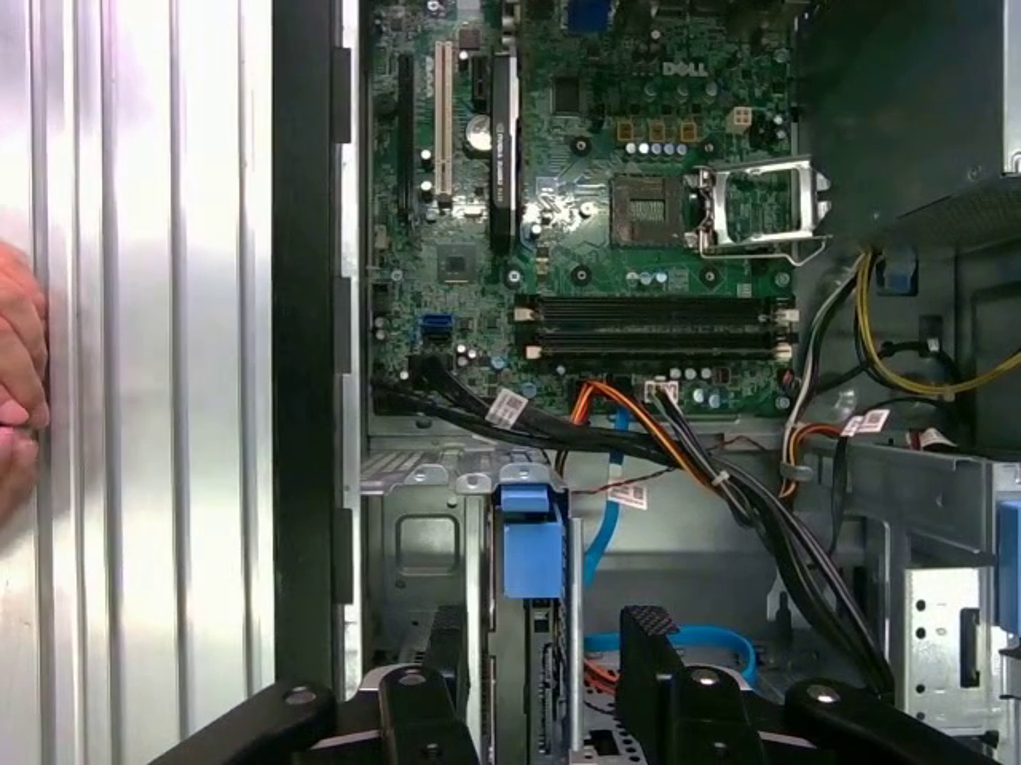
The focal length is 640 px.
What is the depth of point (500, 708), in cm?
22.8
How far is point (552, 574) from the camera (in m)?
0.224
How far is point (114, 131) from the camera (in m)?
0.372
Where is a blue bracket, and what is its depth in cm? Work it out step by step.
Location: (533, 525)
Endpoints: (532, 485), (532, 598)
Size in the image = 598 - 485 = 113 px
True size ~ 4.0 cm
Depth = focal length * true size / size in the image = 640 * 4.0 / 113 = 22.7 cm
